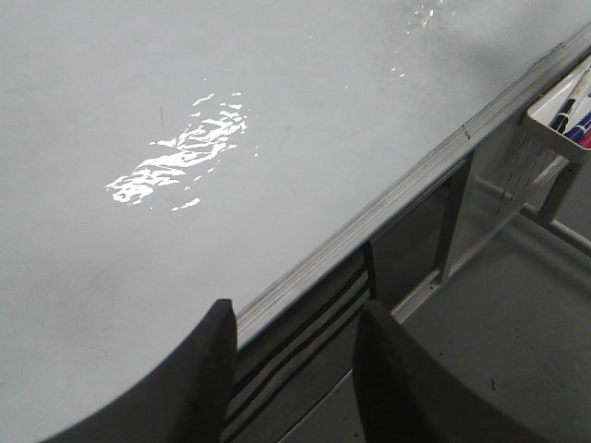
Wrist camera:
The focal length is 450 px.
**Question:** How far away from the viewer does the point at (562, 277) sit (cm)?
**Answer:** The camera is 115.5 centimetres from the point at (562, 277).

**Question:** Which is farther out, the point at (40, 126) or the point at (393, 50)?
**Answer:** The point at (393, 50) is further away.

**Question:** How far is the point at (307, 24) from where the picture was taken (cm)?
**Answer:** Depth: 29.7 centimetres.

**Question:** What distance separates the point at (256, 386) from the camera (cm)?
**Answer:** Depth: 43.8 centimetres.

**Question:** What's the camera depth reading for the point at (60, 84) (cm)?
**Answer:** Approximately 23.8 centimetres.

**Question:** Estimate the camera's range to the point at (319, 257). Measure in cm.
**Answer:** Depth: 31.4 centimetres.

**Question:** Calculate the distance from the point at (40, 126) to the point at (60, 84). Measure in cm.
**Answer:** Around 2.4 centimetres, point to point.

